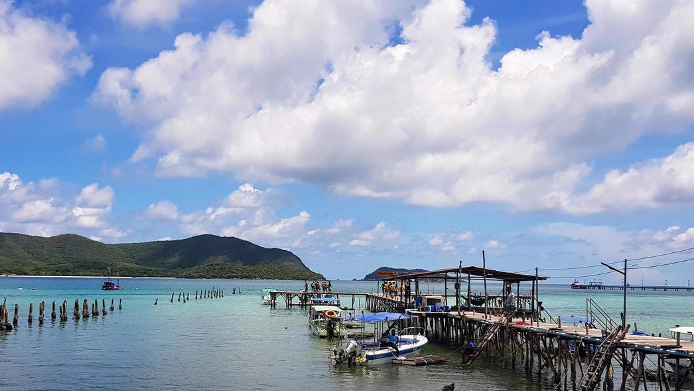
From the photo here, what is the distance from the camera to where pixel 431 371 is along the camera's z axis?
4484cm

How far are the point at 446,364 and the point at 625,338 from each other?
1600 cm

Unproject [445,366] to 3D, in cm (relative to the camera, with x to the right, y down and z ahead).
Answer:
(689, 1206, 4774)

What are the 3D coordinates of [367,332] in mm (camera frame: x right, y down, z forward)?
(1884, 13136, 64567)

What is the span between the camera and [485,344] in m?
50.5

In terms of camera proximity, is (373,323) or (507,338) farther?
(373,323)

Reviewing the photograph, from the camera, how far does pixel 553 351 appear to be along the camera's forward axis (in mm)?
45689

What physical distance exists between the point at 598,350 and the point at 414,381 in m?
11.0

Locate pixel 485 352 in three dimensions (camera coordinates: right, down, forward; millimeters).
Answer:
(10949, 12572, 54077)

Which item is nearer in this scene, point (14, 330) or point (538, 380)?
point (538, 380)

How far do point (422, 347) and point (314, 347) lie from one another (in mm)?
9215

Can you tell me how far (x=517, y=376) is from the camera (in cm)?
4418

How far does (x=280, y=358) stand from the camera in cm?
4937

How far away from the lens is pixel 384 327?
6776cm

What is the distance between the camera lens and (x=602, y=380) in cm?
4212

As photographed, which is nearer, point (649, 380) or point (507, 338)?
point (649, 380)

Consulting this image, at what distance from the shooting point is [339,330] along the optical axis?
2521 inches

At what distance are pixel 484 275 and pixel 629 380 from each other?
17.3m

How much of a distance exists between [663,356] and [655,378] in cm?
867

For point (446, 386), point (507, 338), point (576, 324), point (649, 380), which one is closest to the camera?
point (446, 386)

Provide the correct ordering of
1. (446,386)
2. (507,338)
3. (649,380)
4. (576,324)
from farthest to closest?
(576,324)
(507,338)
(649,380)
(446,386)

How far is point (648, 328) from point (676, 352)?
2147 inches

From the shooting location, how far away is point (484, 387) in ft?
128
